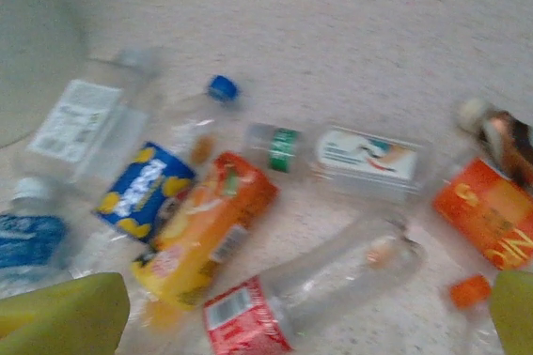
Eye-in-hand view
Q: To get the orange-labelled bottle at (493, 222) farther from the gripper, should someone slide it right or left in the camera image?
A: Right.
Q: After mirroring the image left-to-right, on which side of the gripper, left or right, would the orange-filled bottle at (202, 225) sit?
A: Right.
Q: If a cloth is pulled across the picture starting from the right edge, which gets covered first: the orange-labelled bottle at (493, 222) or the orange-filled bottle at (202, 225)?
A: The orange-labelled bottle.
